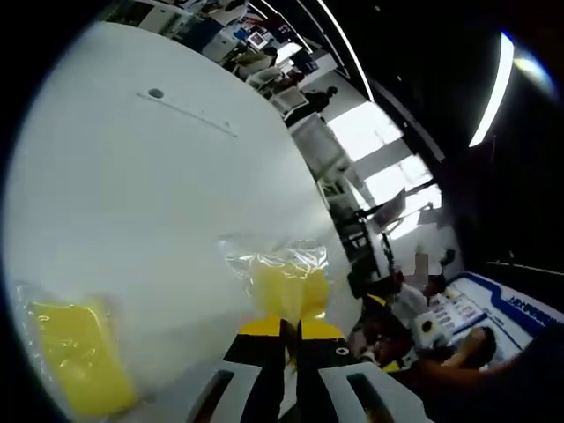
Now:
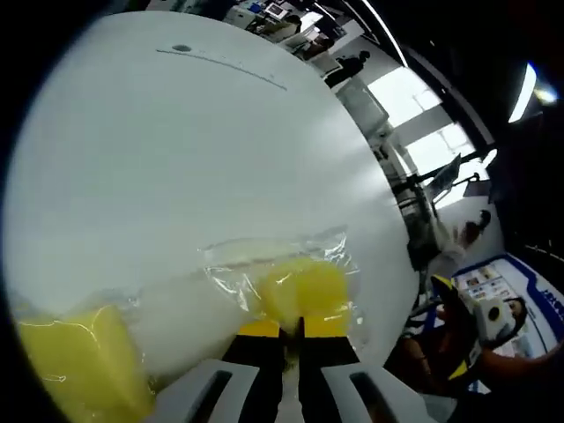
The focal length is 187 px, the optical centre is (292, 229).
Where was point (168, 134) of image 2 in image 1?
[142, 186]
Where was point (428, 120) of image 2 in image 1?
[388, 153]
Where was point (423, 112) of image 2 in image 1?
[384, 146]
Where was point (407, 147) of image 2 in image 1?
[365, 180]
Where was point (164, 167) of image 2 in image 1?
[139, 214]
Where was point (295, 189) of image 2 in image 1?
[232, 232]
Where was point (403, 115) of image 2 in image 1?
[363, 150]
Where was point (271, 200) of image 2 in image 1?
[212, 241]
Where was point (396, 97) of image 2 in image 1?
[358, 132]
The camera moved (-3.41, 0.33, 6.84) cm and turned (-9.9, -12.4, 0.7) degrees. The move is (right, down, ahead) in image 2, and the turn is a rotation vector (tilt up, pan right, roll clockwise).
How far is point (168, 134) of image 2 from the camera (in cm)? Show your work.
Match in image 1: (142, 186)
Lens distortion: too large to triangulate
Estimated depth: about 12.0 cm
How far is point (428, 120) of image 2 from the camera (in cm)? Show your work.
Match in image 1: (388, 153)
Lens distortion: too large to triangulate
Estimated depth: about 280.2 cm
